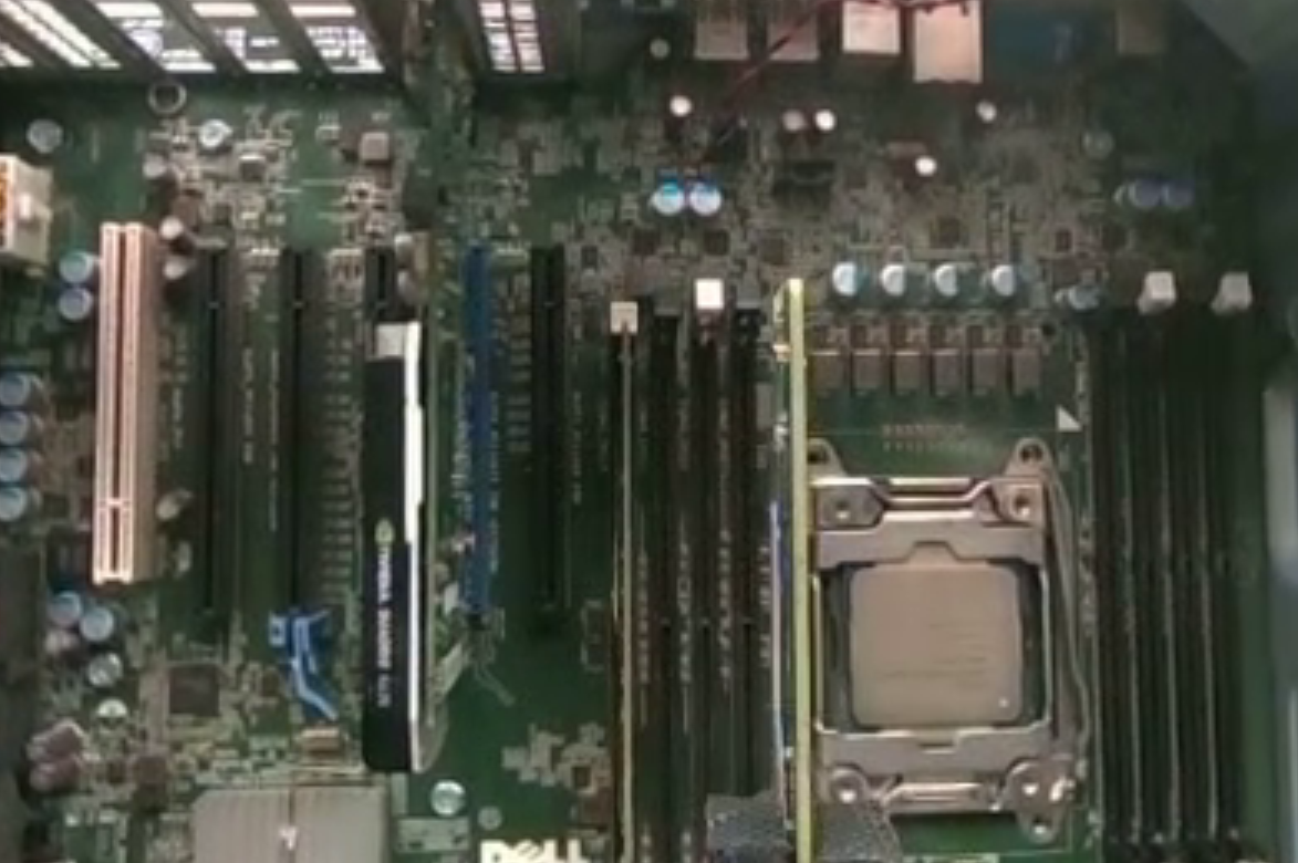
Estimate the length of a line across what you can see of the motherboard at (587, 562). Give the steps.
True size ≈ 30.4 cm
Endpoints: (52, 593), (1259, 524)
Apparent size = √((1259 − 52)² + (593 − 524)²) = 1209 px
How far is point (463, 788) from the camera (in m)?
0.32
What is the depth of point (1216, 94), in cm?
35.5
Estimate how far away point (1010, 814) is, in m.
0.33
